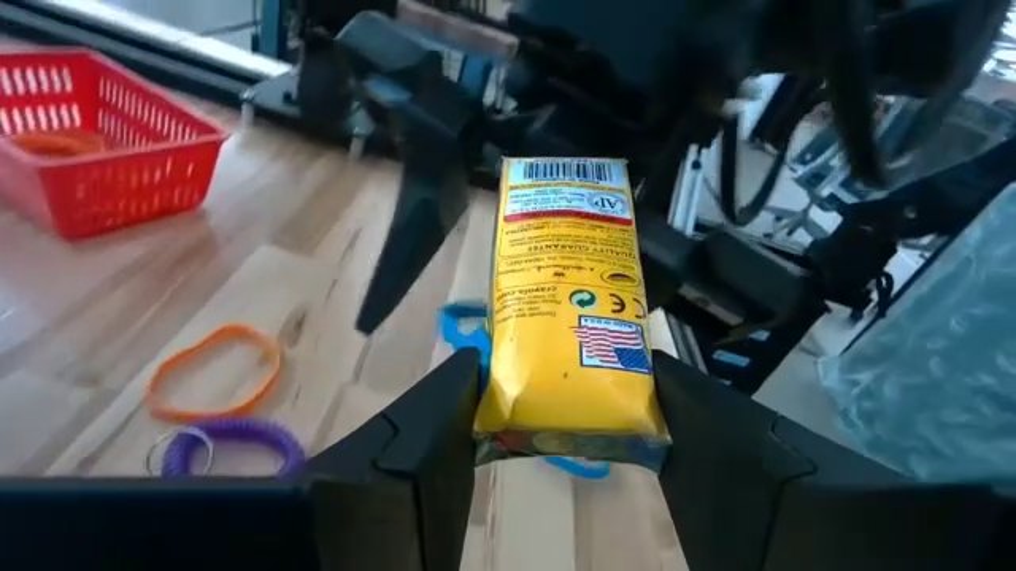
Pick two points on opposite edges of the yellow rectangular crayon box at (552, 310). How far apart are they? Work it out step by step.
Physical span ≈ 3.1 cm
Edge pixels: (490, 308), (646, 314)
Span in pixels = sqrt((646 - 490)^2 + (314 - 308)^2) = 156 px
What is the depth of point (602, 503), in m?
0.266
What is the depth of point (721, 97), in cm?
14.7
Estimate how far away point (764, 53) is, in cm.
16.7
